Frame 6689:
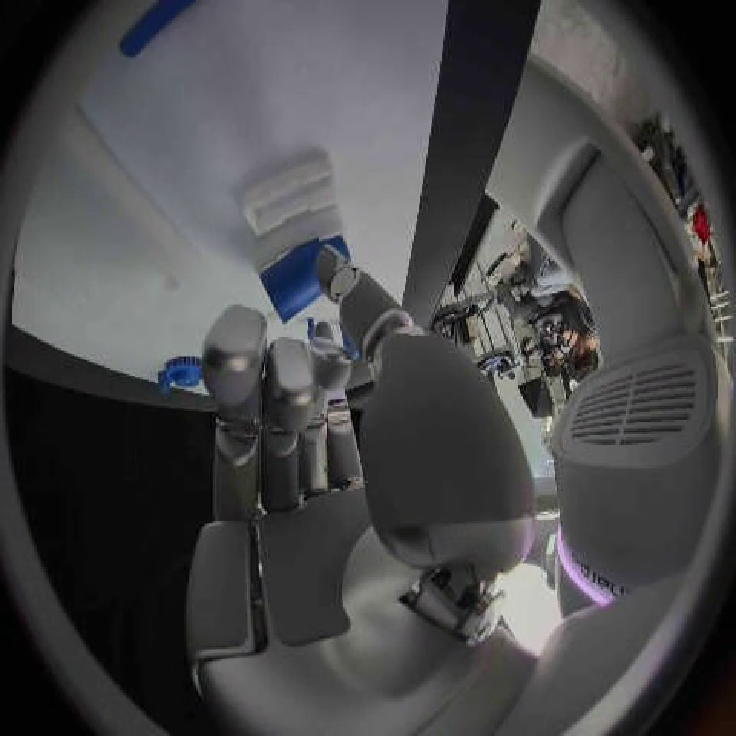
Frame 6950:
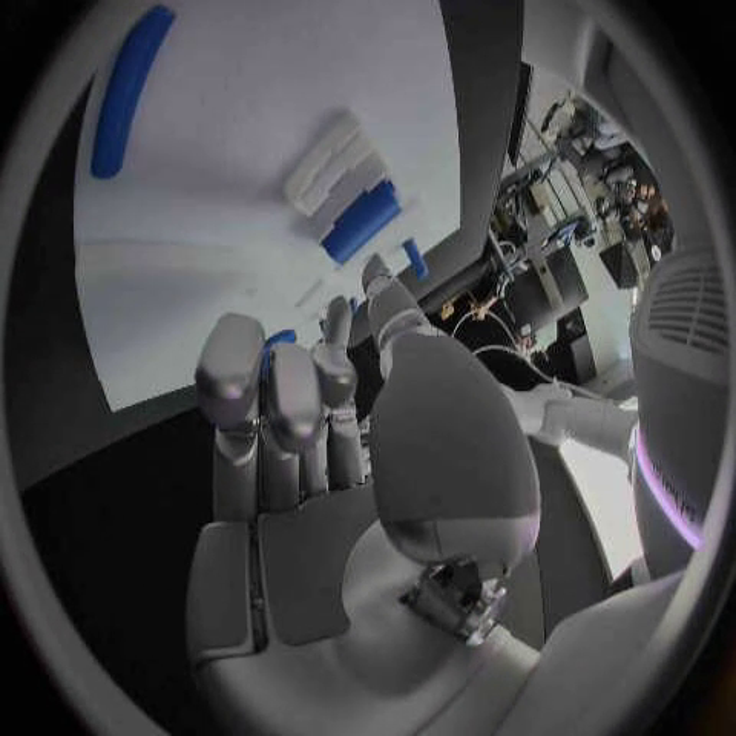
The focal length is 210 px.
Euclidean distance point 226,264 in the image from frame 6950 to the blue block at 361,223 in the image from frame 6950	4.1 inches
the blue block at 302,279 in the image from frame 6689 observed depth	5.2 inches
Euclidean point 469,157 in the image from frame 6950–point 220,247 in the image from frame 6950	9.1 inches
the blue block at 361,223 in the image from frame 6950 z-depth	5.2 inches
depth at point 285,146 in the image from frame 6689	3.3 inches
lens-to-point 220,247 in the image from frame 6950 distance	4.4 inches
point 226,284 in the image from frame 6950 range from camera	5.7 inches
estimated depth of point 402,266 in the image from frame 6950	13.0 inches
